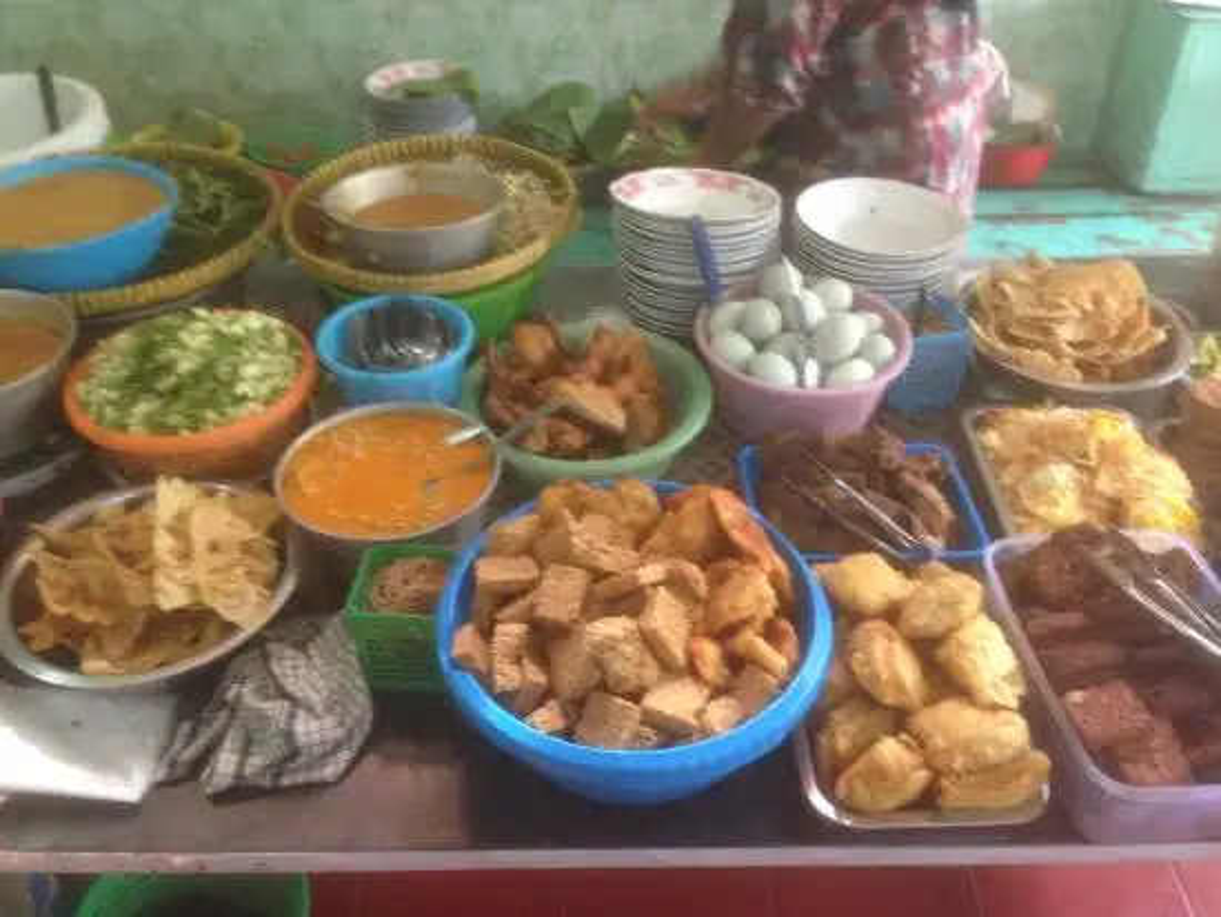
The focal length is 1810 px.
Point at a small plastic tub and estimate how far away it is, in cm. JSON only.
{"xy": [640, 762], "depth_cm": 155.8}
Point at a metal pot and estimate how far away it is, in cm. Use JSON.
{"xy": [431, 533], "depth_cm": 175.6}
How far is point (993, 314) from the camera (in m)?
2.10
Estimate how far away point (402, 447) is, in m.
1.86
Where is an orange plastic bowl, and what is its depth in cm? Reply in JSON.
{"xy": [203, 447], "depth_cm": 186.3}
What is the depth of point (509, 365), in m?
2.00
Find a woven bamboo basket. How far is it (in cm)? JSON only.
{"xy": [422, 152], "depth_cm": 227.7}
